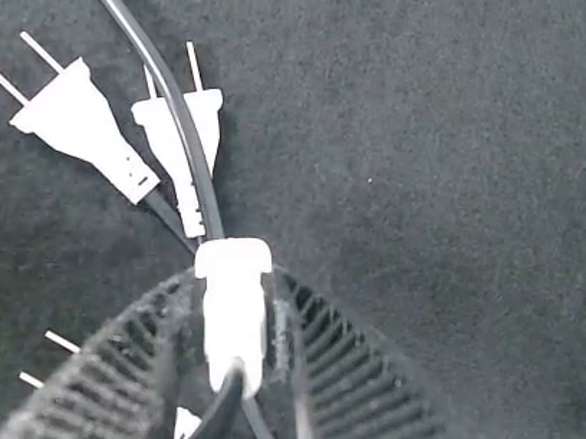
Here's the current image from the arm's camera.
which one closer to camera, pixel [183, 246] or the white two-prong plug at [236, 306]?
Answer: Going with the white two-prong plug at [236, 306].
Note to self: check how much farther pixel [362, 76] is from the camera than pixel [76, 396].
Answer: 9.7 centimeters behind.
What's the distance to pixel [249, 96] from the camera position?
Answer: Pixel [249, 96] sits about 18.5 centimeters away.
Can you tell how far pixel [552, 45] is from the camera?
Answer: 19.7 centimeters.
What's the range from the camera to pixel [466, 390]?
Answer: Around 19.2 centimeters.
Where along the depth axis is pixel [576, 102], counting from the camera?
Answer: The depth is 19.8 centimeters.
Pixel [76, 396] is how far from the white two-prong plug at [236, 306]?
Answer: Roughly 3.4 centimeters.
